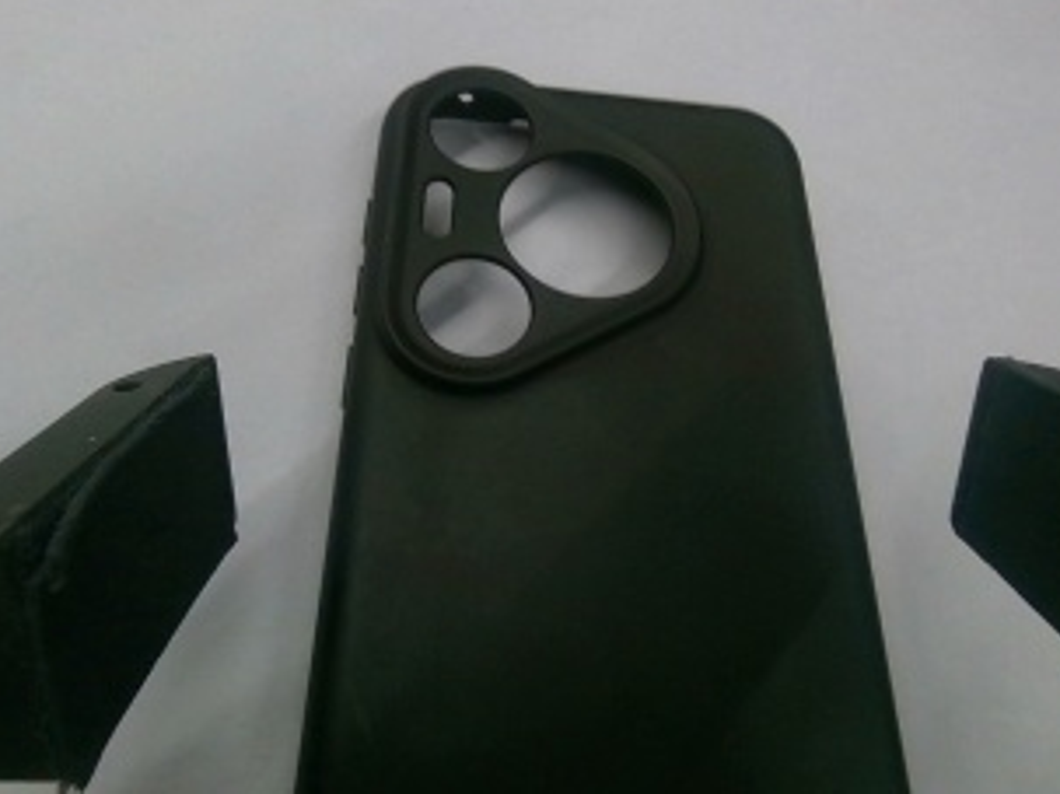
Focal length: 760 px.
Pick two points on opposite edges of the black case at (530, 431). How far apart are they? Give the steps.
Physical size ≈ 7.7 cm
Edges: (344, 431), (844, 431)
Size in pixels = 844 - 344 = 500 px
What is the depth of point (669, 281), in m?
0.125
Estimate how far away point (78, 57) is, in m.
0.146
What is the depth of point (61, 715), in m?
0.061
